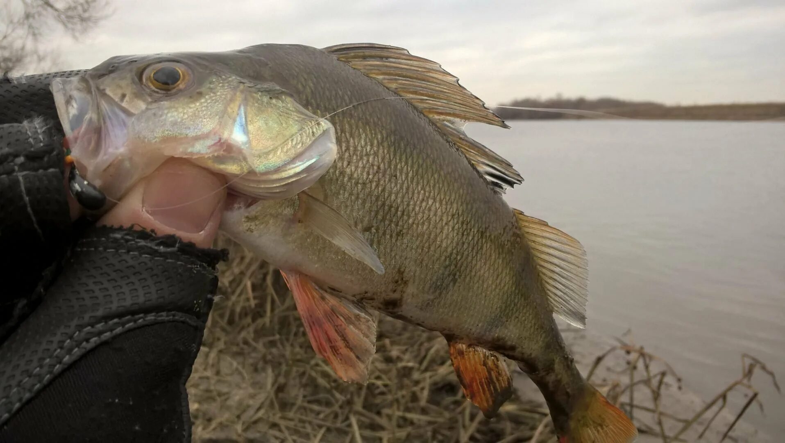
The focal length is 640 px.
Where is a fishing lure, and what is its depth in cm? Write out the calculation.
Pixel: (83, 188)
Edge pixels: (65, 150), (97, 210)
Size in pixels = √((97 − 65)² + (210 − 150)²) = 68 px
True size ≈ 1.5 cm
Depth = focal length × true size / size in pixels = 640 × 1.5 / 68 = 14.1 cm
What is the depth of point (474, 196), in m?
0.20
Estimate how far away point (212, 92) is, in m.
0.15
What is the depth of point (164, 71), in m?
0.15
